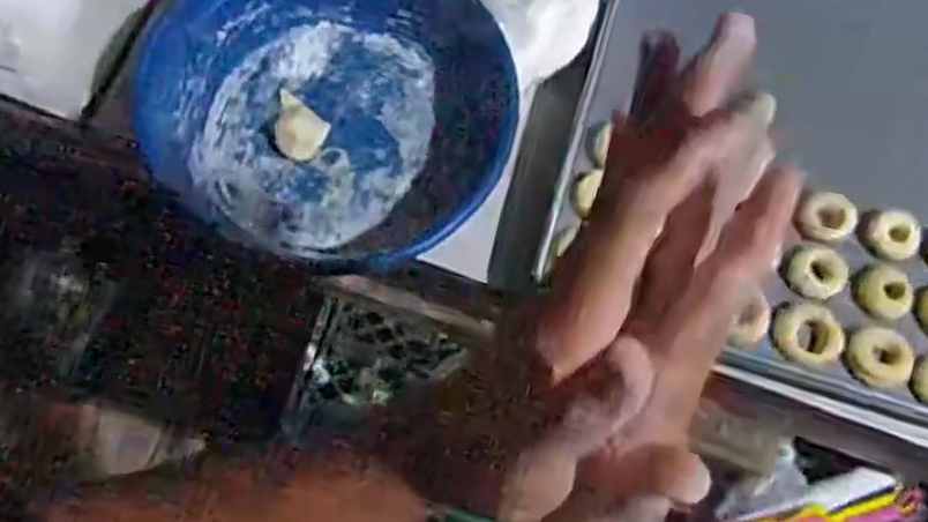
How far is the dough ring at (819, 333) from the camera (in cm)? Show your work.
Edges: (770, 334), (845, 334)
Physical size ≈ 5.6 cm
Apparent size = 845 - 770 = 75 px
Focal length ≈ 840 px
Distance = focal length * physical size / apparent size = 840 * 5.6 / 75 = 62.7 cm
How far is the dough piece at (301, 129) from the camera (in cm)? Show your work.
Edges: (279, 91), (329, 132)
Physical size ≈ 5.0 cm
Apparent size = sqrt((329 - 279)^2 + (132 - 91)^2) = 65 px
Distance = focal length * physical size / apparent size = 840 * 5.0 / 65 = 64.6 cm
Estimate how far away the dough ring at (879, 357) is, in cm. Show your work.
Edges: (844, 356), (914, 356)
Physical size ≈ 5.3 cm
Apparent size = 914 - 844 = 70 px
Distance = focal length * physical size / apparent size = 840 * 5.3 / 70 = 63.6 cm
